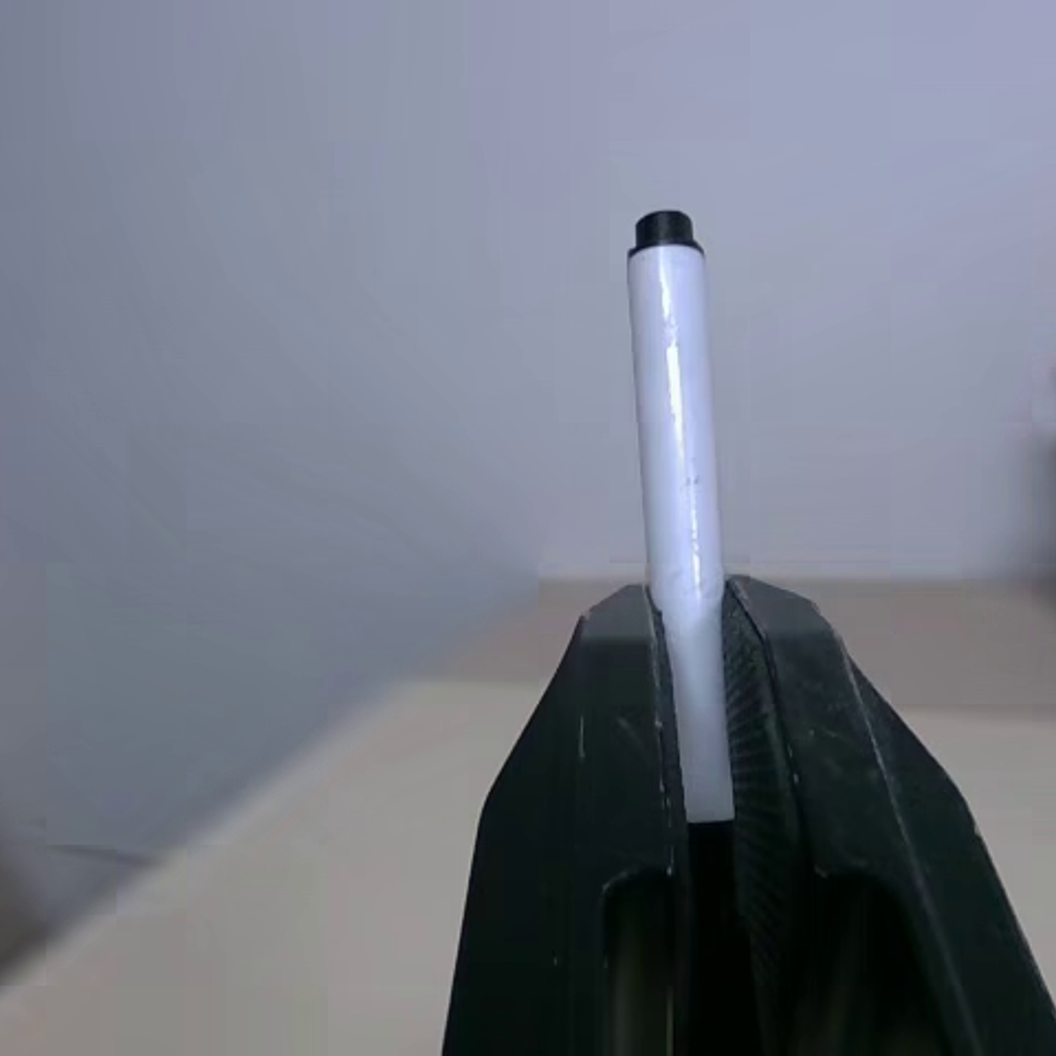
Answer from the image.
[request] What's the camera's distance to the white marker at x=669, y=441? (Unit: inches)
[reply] about 4.0 in
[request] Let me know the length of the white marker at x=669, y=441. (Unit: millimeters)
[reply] about 67 mm
